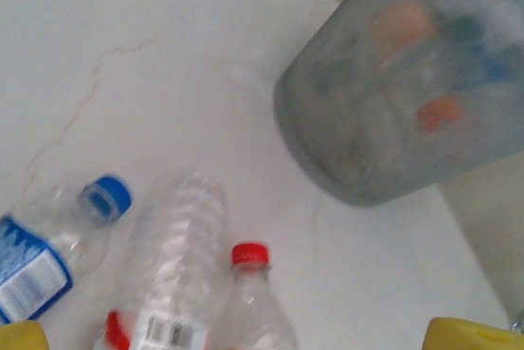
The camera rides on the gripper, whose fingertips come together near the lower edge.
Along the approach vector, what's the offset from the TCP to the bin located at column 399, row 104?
about 10.8 in
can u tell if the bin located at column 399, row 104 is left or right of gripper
right
